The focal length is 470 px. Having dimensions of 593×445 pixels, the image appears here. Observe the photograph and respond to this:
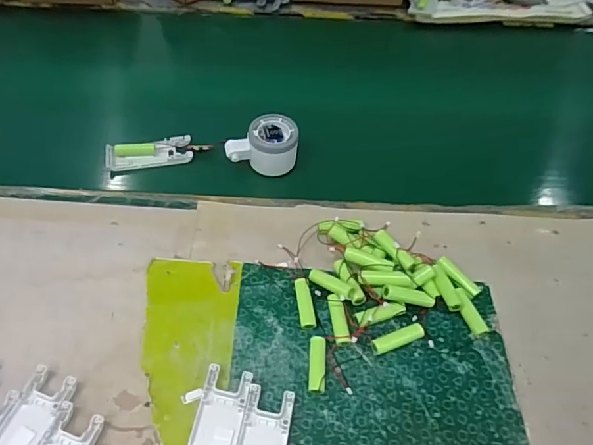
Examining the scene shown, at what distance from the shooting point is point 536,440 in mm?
406

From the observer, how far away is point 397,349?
439 millimetres

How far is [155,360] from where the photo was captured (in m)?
0.414

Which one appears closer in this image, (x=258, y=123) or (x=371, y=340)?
(x=371, y=340)

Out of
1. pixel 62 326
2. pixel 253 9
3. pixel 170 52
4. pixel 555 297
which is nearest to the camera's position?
pixel 62 326

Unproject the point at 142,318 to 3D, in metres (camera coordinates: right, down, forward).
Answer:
(-0.148, 0.092, 0.438)

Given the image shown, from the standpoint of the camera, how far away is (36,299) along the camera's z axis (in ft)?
1.443

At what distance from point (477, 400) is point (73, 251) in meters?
0.413

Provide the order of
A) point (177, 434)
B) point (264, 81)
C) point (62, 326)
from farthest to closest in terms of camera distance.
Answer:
point (264, 81) > point (62, 326) > point (177, 434)

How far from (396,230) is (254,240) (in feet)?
0.521

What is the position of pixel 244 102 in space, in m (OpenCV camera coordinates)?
(-0.121, -0.277, 1.084)

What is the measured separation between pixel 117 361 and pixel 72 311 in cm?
7.1

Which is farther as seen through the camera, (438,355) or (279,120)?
(279,120)

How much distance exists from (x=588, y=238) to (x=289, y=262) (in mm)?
324

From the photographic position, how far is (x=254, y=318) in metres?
0.447

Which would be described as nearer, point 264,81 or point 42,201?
point 42,201

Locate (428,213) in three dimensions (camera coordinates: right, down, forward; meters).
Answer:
(0.145, -0.010, 0.537)

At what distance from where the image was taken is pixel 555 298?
48.7cm

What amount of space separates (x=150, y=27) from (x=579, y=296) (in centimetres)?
82.1

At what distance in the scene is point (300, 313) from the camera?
0.446 meters

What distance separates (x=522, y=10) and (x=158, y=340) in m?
0.773

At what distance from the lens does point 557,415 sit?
0.416 meters

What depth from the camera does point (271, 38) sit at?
0.949 meters
